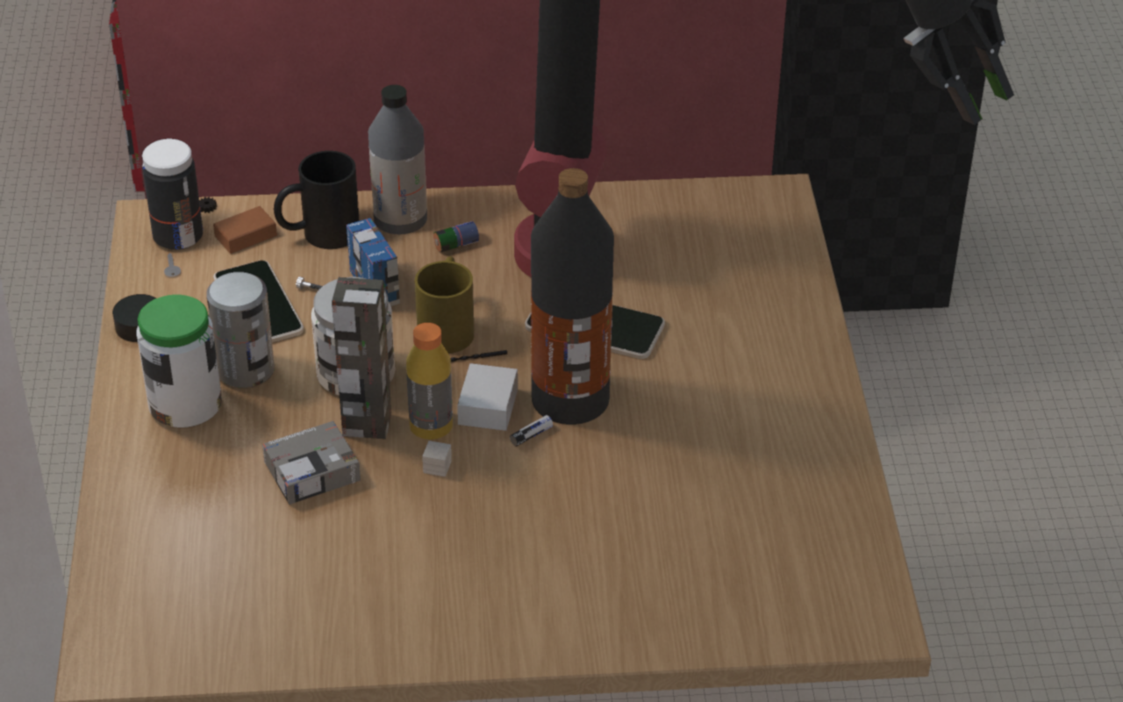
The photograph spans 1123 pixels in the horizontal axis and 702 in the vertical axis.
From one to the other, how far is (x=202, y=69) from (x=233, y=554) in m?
0.909

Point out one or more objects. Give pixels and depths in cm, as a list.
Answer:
- bottle (571, 305): 236.6 cm
- box (488, 397): 246.8 cm

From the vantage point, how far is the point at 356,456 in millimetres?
2442

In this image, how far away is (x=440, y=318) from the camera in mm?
2533

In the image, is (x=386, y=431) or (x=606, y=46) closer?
(x=386, y=431)

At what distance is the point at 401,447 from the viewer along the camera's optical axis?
245.2 cm

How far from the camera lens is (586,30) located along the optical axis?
96.46 inches

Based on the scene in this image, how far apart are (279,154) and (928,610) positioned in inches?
47.66

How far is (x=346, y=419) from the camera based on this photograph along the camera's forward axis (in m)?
2.447

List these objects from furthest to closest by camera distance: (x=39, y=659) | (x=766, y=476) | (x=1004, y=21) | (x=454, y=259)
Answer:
(x=1004, y=21) > (x=39, y=659) > (x=454, y=259) > (x=766, y=476)

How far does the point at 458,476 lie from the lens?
2.419 m

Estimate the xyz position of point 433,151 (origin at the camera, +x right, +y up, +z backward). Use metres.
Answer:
(-0.179, 0.279, -3.127)

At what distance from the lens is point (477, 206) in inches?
109.20

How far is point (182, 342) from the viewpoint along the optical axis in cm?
239.1

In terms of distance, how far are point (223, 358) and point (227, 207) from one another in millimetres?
334

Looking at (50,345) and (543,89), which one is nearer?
(543,89)

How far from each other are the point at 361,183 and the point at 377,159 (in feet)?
1.624

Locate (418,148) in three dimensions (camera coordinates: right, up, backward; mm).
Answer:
(-171, 241, -2662)
